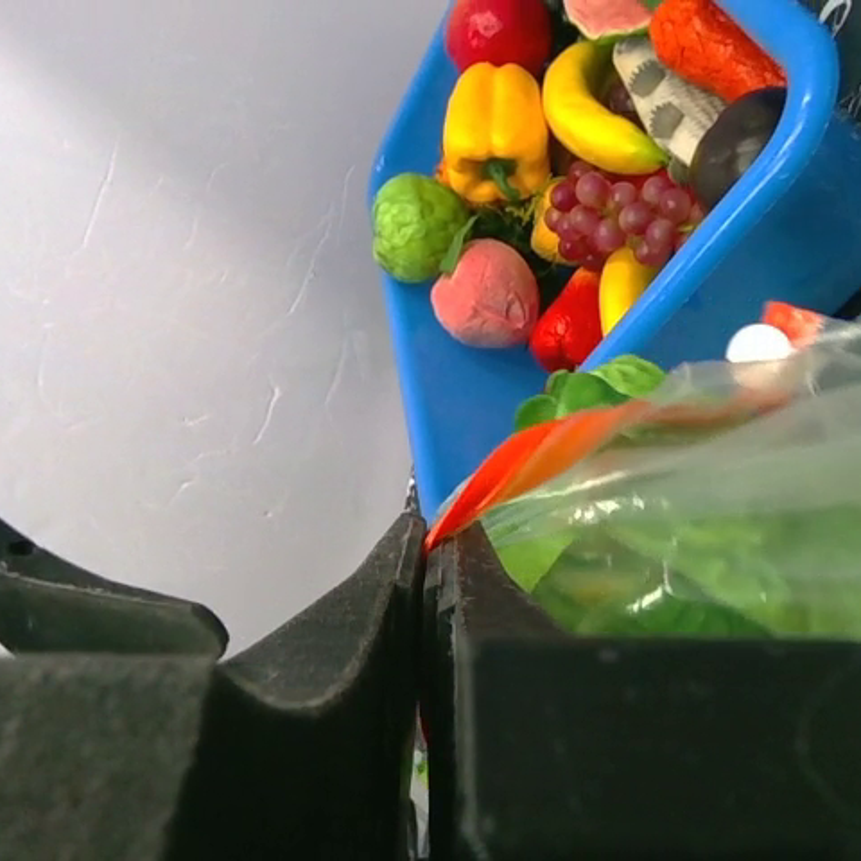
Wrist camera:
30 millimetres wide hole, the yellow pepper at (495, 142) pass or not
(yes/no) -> no
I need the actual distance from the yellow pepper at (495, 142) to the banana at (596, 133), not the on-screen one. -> around 67 millimetres
